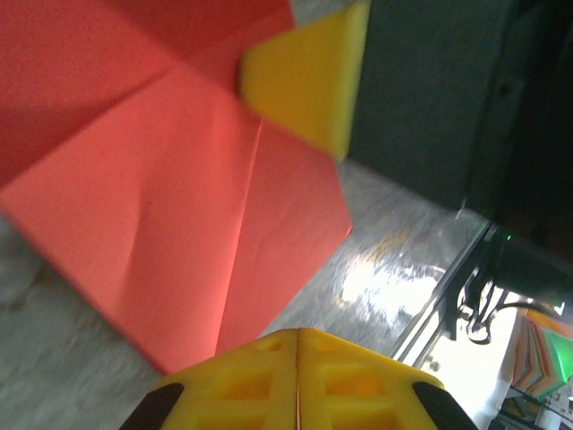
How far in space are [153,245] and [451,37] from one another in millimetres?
90

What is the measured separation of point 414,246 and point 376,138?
15.7cm

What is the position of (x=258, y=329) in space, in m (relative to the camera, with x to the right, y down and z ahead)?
(-0.013, 0.044, 0.136)

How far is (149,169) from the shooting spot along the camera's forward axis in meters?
0.091

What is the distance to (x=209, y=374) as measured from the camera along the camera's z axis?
67 mm

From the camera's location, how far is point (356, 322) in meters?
0.192

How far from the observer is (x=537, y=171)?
0.284 feet

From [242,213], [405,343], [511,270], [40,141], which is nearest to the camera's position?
[40,141]

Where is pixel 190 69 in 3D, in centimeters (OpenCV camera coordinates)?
(-2.7, -3.9, 9.2)

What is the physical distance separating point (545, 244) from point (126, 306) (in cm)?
10.7

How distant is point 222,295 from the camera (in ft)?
0.390

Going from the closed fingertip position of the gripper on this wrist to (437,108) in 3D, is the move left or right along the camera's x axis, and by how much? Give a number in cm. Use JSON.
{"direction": "right", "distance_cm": 3.3}

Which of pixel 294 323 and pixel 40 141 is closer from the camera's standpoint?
pixel 40 141

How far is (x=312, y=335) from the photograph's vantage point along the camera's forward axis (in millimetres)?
83

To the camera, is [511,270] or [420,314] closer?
[420,314]

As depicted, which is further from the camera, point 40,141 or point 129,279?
point 129,279

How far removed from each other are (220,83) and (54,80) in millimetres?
41

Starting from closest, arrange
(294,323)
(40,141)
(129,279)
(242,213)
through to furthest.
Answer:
1. (40,141)
2. (129,279)
3. (242,213)
4. (294,323)

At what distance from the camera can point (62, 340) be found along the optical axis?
0.280 ft

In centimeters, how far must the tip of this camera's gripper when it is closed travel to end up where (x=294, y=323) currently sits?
6.0

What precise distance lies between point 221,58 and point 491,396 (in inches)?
28.27

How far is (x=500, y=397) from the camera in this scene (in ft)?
2.231

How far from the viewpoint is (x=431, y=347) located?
0.298m

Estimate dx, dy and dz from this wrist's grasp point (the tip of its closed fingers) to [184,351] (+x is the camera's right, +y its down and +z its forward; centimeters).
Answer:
(-3.5, 0.9, 1.9)

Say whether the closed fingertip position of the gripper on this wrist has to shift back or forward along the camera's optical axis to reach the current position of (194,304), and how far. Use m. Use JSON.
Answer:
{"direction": "forward", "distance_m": 0.018}

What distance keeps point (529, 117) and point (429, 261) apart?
176mm

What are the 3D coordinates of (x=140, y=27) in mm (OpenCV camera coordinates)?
(-35, -44, 82)
